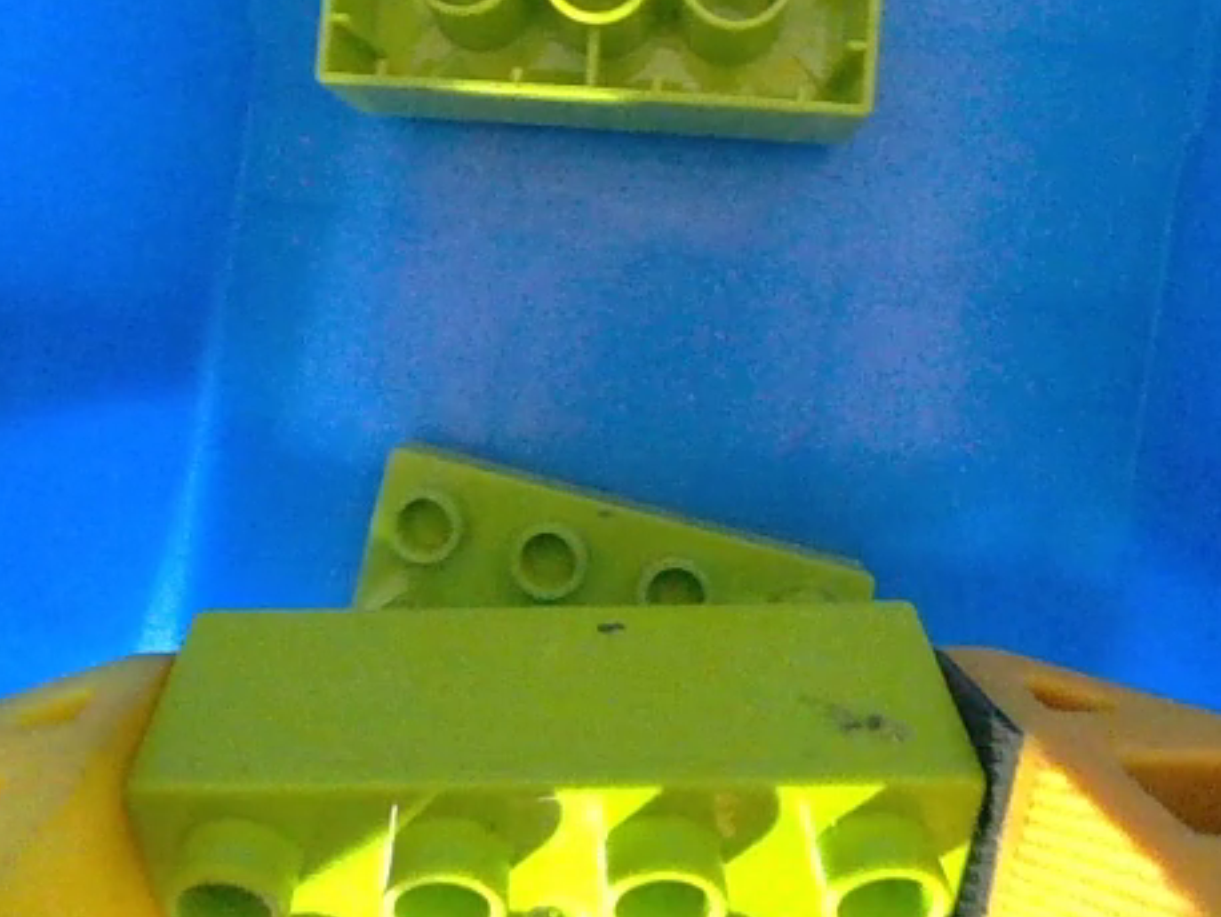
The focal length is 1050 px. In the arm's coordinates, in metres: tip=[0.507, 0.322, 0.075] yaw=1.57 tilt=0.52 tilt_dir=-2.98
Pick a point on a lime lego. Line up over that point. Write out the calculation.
Lime lego: at (555, 755)
Going straight down, the gripper lands at: (558, 712)
Error right in the picture ≈ 0.001 m
Error up in the picture ≈ 0.002 m
Picture right, in the arm's axes = (cos(yaw), sin(yaw)) = (cos(1.57), sin(1.57)) = (0.001, 1.000)
Picture up, in the arm's axes = (-sin(yaw), cos(yaw)) = (-1.000, 0.001)
Move = error right × picture right + error up × picture up = 0.001 × (0.001, 1.000) + 0.002 × (-1.000, 0.001) = (-0.002, 0.001) m
Goal = tip + move = (0.507, 0.322) + (-0.002, 0.001) = (0.505, 0.323) m
Length of the move = √((-0.002)² + 0.001²) = 0.002 m
Lined up already (within 0.02 m)? 0.002 < 0.02, so yes
